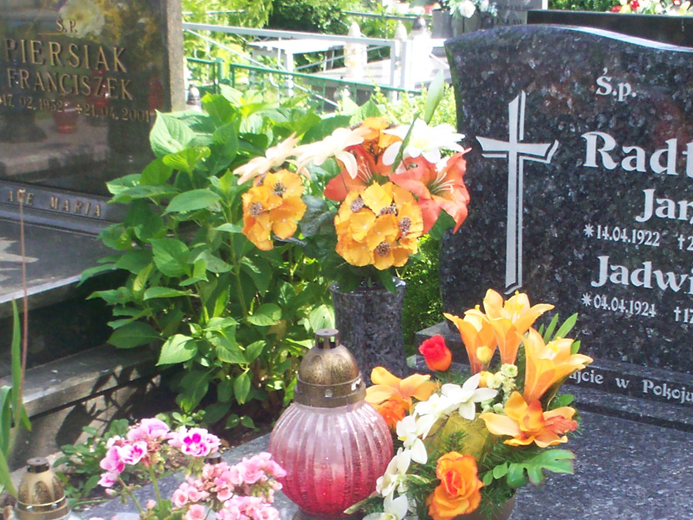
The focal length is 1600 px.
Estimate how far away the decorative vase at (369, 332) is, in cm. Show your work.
Endpoints: (367, 286), (368, 381)
True span ≈ 18.7 cm
Span in pixels = √((368 − 367)² + (381 − 286)²) = 95 px
Depth = focal length × true span ÷ span in pixels = 1600 × 18.7 ÷ 95 = 314.9 cm
